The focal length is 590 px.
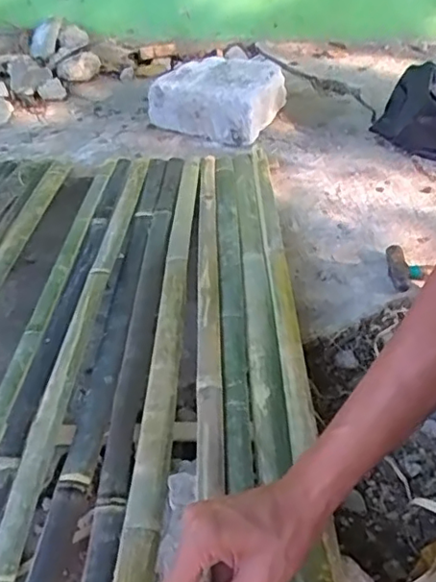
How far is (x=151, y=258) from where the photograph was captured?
0.85m

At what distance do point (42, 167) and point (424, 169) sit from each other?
0.70 meters

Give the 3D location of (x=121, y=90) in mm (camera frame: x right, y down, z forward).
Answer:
(-227, -472, 1376)

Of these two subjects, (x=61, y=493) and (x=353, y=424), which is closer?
(x=353, y=424)

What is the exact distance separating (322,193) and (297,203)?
5.2cm

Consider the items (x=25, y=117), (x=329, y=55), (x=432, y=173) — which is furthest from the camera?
(x=329, y=55)

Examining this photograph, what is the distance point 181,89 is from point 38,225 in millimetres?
416

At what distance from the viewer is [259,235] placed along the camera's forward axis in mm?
877

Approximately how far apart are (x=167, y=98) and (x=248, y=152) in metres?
0.21

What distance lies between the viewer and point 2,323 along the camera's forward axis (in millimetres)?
831

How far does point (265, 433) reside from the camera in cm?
60.2

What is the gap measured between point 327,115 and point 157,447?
2.914ft

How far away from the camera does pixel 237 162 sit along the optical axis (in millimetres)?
1070

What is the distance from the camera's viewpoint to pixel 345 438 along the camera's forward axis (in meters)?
0.45

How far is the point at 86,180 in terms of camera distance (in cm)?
103.7

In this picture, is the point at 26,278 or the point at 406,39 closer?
the point at 26,278

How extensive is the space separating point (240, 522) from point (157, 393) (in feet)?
0.76

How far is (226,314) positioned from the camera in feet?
2.41

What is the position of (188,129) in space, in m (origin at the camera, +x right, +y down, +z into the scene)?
(-0.059, -0.328, 1.181)

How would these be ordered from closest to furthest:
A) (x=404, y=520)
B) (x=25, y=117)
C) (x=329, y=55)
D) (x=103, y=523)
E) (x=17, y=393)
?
1. (x=103, y=523)
2. (x=404, y=520)
3. (x=17, y=393)
4. (x=25, y=117)
5. (x=329, y=55)

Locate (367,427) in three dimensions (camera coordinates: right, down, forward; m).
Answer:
(0.113, 0.103, 0.447)

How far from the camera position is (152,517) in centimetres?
53.6

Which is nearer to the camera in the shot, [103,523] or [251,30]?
[103,523]
